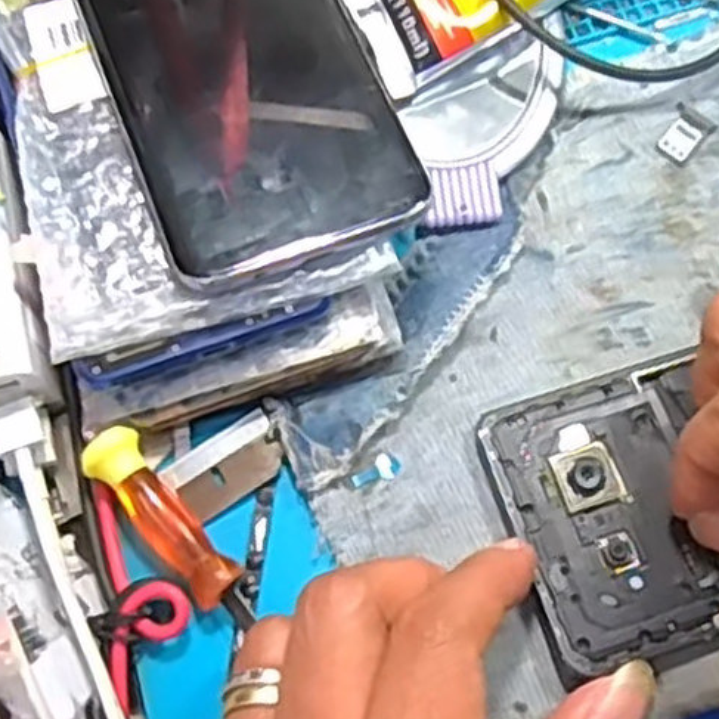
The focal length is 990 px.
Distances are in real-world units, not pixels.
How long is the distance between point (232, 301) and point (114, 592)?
0.084 meters

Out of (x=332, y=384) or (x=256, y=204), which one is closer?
(x=256, y=204)

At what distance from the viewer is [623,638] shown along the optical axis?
254mm

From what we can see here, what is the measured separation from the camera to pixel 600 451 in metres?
0.272

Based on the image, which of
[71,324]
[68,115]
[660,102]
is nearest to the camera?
[71,324]

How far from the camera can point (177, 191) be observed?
10.43 inches

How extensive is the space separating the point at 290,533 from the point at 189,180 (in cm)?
10.0

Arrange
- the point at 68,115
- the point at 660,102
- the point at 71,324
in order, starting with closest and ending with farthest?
the point at 71,324, the point at 68,115, the point at 660,102

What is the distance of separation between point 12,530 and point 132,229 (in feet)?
0.305

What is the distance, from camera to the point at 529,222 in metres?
0.299

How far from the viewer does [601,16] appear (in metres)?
0.322

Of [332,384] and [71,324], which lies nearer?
[71,324]

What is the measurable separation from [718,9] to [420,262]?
5.26 inches

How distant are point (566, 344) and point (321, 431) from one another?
0.076 metres

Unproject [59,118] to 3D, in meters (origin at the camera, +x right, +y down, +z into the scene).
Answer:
(-0.086, -0.069, 0.282)

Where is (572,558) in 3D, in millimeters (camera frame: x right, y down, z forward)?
(56, 52, 262)

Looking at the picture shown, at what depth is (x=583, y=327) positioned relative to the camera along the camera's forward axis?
292 mm

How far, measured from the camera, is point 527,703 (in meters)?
0.259

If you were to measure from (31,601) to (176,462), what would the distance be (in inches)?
2.12

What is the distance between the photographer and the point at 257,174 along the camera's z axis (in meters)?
0.266

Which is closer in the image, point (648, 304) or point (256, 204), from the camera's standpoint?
point (256, 204)

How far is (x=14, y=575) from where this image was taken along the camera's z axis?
278mm

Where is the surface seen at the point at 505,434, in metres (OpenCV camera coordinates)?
(0.041, 0.021, 0.276)
